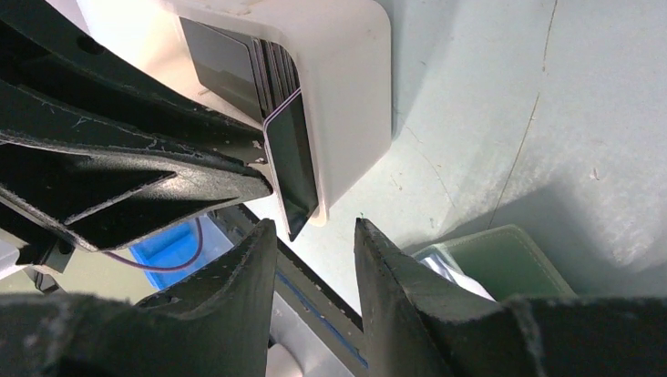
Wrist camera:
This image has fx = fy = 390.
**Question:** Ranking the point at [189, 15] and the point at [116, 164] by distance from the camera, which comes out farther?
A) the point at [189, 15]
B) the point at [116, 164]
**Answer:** A

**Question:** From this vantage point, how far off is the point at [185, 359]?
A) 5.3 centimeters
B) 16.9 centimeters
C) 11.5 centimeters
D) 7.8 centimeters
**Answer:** A

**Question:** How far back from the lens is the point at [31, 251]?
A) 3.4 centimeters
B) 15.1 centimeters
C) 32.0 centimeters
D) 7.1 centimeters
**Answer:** B

